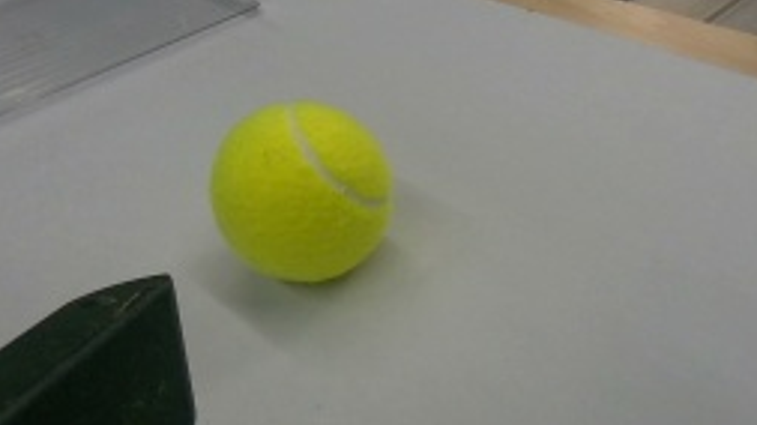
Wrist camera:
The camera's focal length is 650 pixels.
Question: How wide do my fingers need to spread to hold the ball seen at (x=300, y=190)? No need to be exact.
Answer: 6 cm.

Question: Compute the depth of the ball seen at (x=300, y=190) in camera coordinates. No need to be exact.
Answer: 22 cm.

